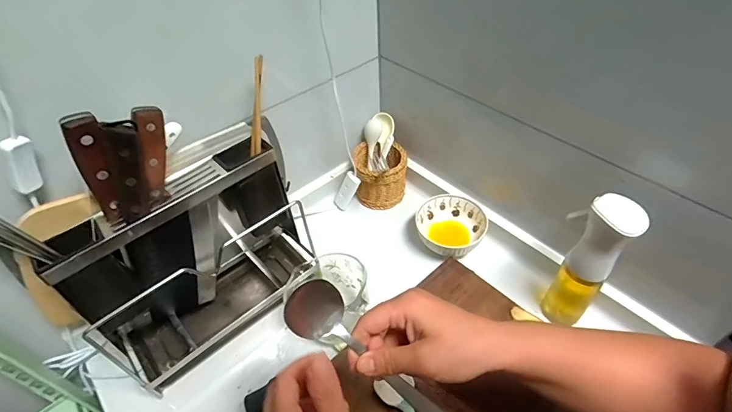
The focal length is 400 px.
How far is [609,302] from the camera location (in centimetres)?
55.7

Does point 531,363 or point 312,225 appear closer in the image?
point 531,363

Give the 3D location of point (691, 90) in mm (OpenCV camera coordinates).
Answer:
(306, -108, 377)

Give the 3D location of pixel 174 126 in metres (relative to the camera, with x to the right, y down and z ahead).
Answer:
(-0.217, -0.090, 0.454)

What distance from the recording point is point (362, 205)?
0.78 metres

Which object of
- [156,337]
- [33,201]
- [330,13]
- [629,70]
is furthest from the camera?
[330,13]

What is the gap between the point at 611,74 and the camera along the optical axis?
1.339 ft

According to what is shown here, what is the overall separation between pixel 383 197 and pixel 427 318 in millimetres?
454

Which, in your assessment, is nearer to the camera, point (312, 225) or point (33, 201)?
point (33, 201)

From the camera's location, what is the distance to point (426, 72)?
62.0cm

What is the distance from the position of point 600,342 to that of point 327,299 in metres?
0.21

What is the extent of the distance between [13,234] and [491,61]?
555mm

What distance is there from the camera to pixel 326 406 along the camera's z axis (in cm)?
25.2

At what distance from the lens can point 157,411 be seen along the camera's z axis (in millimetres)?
536

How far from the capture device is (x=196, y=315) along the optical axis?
2.031 feet

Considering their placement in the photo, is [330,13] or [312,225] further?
[312,225]

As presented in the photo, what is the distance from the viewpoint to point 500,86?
0.52 metres

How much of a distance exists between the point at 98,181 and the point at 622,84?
542 millimetres

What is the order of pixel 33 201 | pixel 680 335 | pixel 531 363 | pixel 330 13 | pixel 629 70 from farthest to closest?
pixel 330 13 → pixel 680 335 → pixel 33 201 → pixel 629 70 → pixel 531 363

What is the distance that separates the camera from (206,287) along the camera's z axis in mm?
582

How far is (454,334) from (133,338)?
513 millimetres

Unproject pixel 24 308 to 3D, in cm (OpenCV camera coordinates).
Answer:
(-43.6, 13.1, 51.2)

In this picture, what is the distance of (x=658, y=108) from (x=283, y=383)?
1.474 ft
